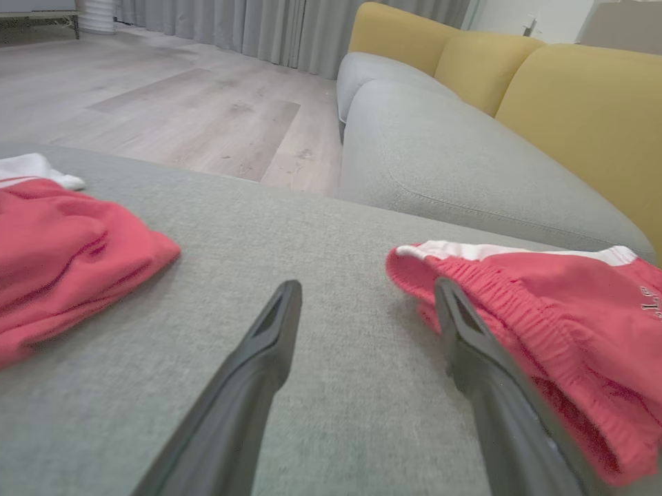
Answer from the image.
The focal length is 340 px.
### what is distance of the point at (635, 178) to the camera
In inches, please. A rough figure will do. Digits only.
27

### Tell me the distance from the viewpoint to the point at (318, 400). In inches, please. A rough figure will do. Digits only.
6

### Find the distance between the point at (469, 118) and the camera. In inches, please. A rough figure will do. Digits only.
39

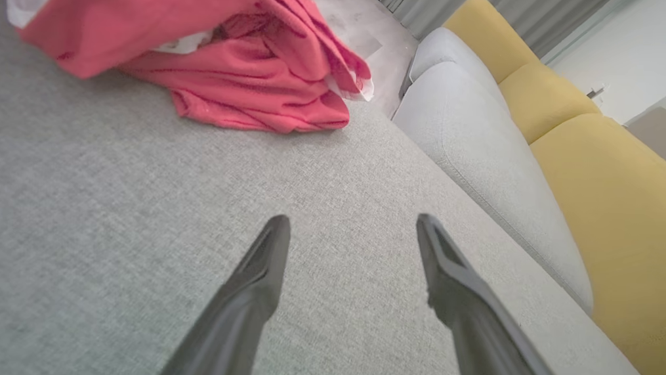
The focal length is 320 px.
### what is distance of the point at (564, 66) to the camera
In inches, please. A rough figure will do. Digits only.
101

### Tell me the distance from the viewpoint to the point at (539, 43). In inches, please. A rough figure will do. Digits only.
120

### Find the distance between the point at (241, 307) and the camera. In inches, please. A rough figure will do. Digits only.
3

